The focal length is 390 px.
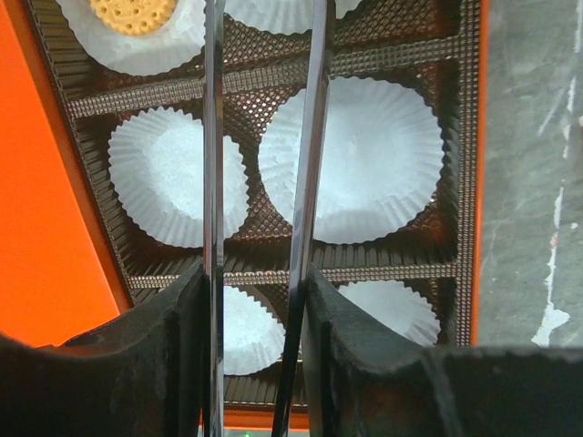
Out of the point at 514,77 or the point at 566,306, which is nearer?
the point at 514,77

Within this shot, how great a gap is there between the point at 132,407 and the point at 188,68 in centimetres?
19.2

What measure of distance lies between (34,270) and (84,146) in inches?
6.33

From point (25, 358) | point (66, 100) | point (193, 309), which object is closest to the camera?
point (25, 358)

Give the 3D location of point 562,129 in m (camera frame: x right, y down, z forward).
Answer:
(0.141, -0.046, 0.209)

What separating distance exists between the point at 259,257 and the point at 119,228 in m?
0.085

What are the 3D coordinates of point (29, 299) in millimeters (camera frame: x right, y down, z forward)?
(-221, 69, 320)

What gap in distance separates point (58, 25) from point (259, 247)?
15.9cm

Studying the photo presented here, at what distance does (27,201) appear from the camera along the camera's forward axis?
0.280 m

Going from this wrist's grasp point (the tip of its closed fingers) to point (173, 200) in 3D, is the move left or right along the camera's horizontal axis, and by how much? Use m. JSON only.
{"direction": "left", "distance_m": 0.063}

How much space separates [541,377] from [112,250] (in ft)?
0.756

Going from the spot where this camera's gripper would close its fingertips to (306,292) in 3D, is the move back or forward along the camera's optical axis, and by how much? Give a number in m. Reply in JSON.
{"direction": "back", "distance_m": 0.033}

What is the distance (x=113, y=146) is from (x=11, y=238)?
153mm

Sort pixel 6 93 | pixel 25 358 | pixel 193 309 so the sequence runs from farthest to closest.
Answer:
pixel 6 93 > pixel 193 309 > pixel 25 358

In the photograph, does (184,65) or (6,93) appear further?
(6,93)

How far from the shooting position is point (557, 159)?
21.6 cm

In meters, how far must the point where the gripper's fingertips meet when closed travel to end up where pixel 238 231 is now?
0.093

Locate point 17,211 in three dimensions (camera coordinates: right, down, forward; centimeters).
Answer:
(-20.6, -0.5, 28.5)

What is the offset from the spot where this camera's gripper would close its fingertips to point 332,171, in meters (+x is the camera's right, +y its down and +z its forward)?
(0.036, -0.045, 0.079)

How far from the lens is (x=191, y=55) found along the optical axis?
211 mm

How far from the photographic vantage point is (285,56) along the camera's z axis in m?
0.195

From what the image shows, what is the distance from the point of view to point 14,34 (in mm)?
171

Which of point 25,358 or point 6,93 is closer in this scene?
point 25,358

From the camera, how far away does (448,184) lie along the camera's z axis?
0.199 m

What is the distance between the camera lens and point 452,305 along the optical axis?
0.214m

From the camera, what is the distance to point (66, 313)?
318 millimetres

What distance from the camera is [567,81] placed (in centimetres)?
20.0
